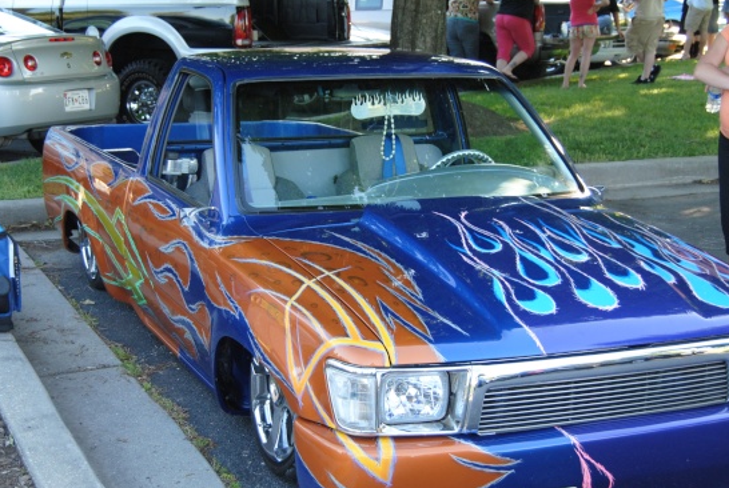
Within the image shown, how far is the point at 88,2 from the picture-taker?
1196 centimetres

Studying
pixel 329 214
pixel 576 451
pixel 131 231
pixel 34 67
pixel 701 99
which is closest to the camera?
pixel 576 451

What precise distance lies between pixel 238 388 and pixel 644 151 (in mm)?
6588

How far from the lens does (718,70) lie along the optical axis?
5.79 m

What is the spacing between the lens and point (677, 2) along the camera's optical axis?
2587 cm

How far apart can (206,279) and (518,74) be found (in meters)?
13.0

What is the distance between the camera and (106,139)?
277 inches

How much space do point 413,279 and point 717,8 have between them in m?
17.1

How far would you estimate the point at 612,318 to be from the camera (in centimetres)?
362

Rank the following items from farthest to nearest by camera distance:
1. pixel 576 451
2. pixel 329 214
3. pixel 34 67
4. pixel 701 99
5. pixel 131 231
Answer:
pixel 701 99 > pixel 34 67 > pixel 131 231 > pixel 329 214 > pixel 576 451

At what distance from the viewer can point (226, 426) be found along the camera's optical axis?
477 centimetres

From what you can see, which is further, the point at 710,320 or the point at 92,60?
the point at 92,60

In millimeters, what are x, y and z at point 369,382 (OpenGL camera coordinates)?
(14, -418, -3393)

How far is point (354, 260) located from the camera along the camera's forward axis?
13.3ft

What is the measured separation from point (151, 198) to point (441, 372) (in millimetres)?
2271

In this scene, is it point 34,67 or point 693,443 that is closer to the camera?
point 693,443

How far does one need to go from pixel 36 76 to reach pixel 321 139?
5.54 meters

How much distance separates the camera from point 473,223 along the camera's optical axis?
434 cm

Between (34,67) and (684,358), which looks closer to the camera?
(684,358)

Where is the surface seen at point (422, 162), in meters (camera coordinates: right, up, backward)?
(0.27, 0.38, -5.17)

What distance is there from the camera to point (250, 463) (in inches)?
173

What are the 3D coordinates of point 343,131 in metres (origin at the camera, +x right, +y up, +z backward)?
(-0.09, 0.51, -5.05)

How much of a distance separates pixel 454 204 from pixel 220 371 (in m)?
1.16
